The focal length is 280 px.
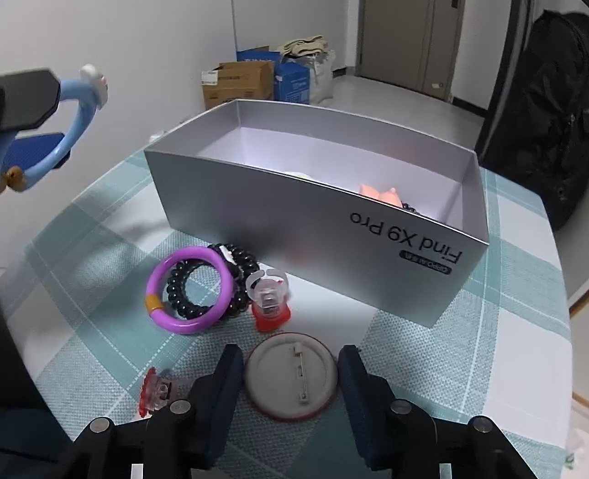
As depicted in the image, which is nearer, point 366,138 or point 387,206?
point 387,206

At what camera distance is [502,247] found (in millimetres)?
171

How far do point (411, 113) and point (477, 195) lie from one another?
5.799ft

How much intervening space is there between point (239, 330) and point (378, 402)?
0.078m

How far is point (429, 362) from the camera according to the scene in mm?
115

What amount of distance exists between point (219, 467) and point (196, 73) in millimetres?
1281

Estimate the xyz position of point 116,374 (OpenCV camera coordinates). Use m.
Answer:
(-0.090, 0.064, 0.108)

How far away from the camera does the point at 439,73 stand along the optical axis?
178.5cm

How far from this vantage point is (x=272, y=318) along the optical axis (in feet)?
0.426

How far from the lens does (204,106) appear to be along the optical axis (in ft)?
3.679

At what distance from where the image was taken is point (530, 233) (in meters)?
0.184

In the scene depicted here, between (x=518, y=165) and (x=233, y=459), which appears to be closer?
(x=233, y=459)

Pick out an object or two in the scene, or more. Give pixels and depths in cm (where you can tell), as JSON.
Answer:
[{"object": "black bead bracelet", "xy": [242, 265]}, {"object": "round pin badge", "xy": [292, 388], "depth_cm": 10.4}, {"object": "red flower clip", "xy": [157, 395], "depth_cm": 8.9}, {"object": "open silver box", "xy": [331, 224], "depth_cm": 11.8}, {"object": "checked tablecloth", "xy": [513, 329], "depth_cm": 12.3}, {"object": "purple bangle", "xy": [189, 292]}]

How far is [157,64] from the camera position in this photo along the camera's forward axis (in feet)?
2.704

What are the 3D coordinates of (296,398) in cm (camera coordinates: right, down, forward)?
(0.1, 6.4, 10.1)

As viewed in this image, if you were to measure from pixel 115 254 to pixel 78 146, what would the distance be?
0.879 m

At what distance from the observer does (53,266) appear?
6.28 inches

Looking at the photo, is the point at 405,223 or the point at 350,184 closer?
the point at 405,223
